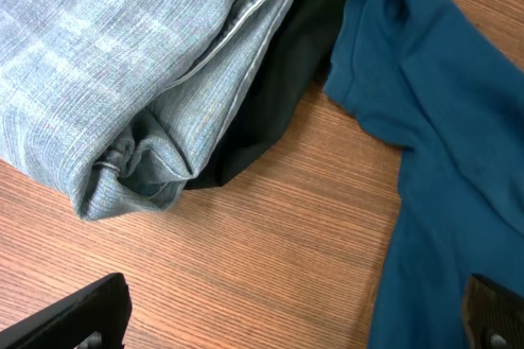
Q: Looking at the gripper, is the blue cloth at (518, 188) off to its left or its right? Reply in plain English.
A: I'm going with right.
Q: How far ahead of the fingertips, along the gripper's axis, is the blue cloth at (518, 188)? A rough figure will do. Reply in plain English.
A: I'd say 176 millimetres.
Q: For alignment with the black garment at (299, 50), how much vertical motion in the tool frame does the gripper need? A rough figure will do. Reply in plain English.
A: Should be 41 millimetres up.
Q: How far does the hand need to go straight ahead to be even with the black garment at (299, 50)? A rough figure will do. Reply in plain English.
A: Around 181 millimetres forward.
